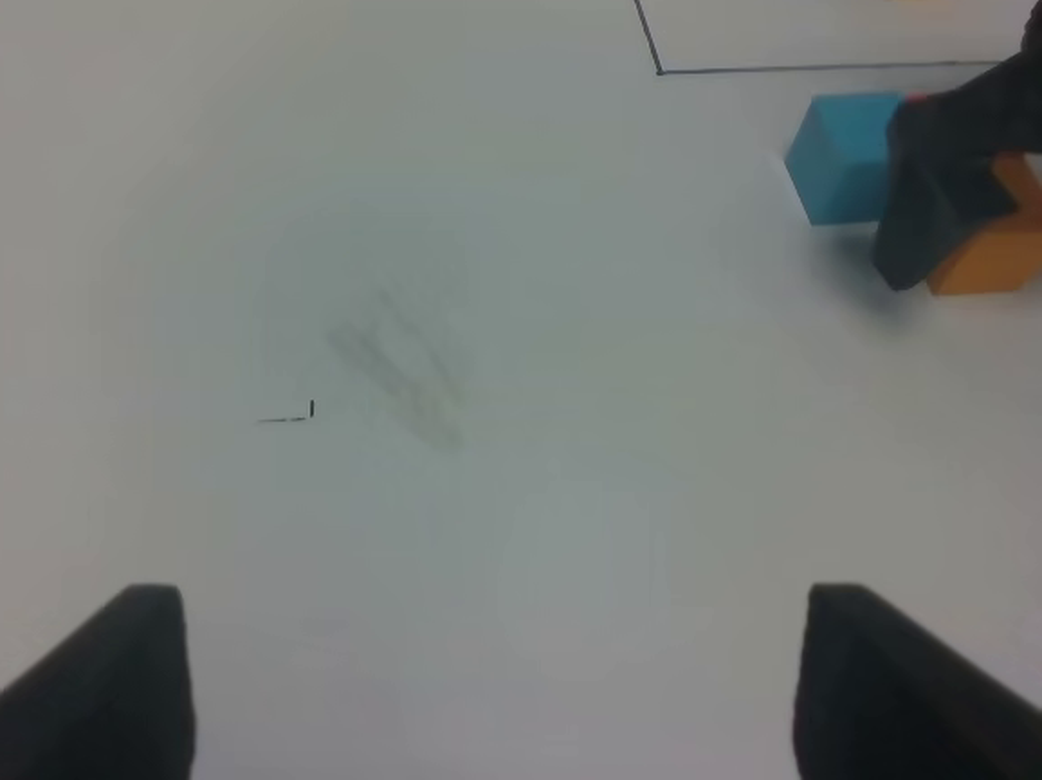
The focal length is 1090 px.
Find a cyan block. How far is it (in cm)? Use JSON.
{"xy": [835, 159], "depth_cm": 44.7}
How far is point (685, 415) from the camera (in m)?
0.40
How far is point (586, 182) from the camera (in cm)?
46.3
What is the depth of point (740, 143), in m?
0.48
